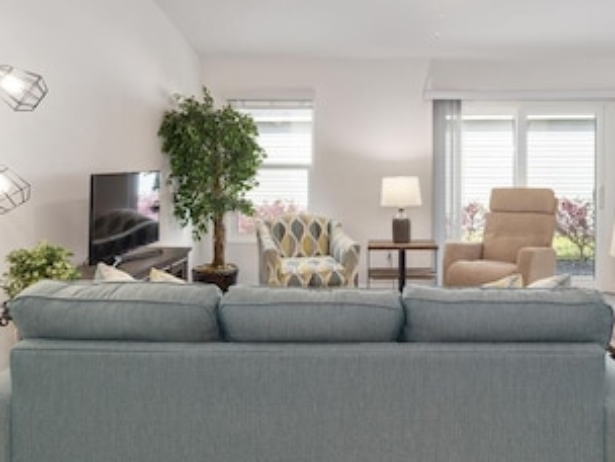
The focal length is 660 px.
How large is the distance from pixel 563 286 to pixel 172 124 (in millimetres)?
4184

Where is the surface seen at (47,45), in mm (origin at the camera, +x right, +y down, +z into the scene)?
(-1437, -1050, 3830)

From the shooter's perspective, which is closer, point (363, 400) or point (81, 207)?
point (363, 400)

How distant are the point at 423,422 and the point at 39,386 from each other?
3.72 ft

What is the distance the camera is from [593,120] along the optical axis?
20.4 ft

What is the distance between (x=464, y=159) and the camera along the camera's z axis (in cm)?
644

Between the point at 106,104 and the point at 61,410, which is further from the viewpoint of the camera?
the point at 106,104

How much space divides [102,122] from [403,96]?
300 cm

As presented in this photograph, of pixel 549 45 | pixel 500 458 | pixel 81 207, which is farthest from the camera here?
pixel 549 45

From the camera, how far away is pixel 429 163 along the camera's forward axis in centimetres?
640

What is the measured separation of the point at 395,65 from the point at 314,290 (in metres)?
4.70

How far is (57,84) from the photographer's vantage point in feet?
13.0

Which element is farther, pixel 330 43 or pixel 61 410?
pixel 330 43

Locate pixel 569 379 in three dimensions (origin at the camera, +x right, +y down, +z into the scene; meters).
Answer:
(0.77, 0.43, 1.88)

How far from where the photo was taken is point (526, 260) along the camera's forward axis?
4.84 m

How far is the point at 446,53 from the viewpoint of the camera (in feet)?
20.2

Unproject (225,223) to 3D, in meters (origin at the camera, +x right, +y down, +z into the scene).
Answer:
(-0.78, -0.09, 6.75)

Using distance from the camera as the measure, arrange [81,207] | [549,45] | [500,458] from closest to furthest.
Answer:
1. [500,458]
2. [81,207]
3. [549,45]

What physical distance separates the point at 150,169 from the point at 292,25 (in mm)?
1705

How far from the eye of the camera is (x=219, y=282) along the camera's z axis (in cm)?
579

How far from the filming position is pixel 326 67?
254 inches

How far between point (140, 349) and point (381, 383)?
2.36 feet

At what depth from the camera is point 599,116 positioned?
6196 mm
